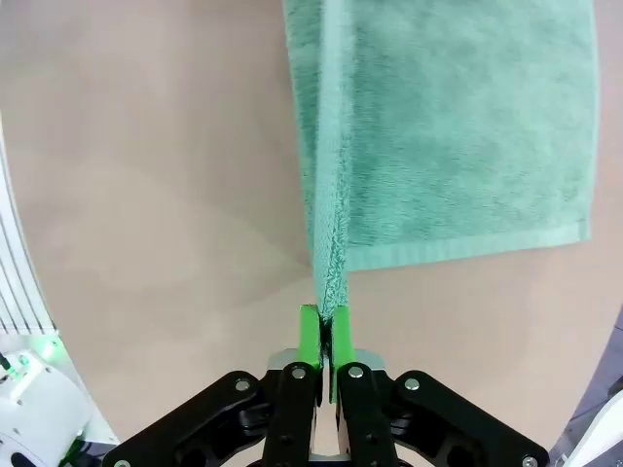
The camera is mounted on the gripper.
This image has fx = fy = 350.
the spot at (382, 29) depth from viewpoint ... 18.5 centimeters
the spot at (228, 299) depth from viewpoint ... 24.3 centimeters
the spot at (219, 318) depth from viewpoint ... 24.8 centimeters
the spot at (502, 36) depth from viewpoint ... 19.0 centimeters
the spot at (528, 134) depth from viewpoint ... 21.8 centimeters
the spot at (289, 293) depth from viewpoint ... 24.6 centimeters
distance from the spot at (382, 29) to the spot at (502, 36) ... 9.0 centimeters
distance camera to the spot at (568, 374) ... 33.1 centimeters
